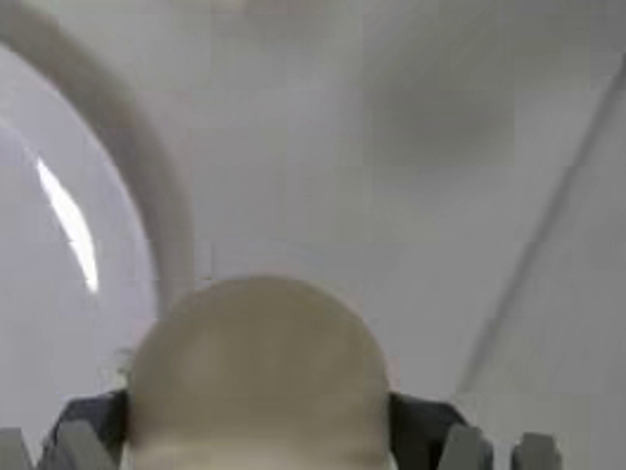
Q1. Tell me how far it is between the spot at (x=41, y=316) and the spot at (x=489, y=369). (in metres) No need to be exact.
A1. approx. 0.31 m

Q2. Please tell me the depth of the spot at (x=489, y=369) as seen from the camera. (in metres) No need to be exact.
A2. approx. 0.57 m

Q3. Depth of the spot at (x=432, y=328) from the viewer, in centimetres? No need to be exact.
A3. approx. 55 cm

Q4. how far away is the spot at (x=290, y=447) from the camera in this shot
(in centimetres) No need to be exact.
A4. approx. 22 cm

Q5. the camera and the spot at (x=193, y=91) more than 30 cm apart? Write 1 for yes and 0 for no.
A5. 1

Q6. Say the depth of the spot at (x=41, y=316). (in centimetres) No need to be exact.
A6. approx. 44 cm

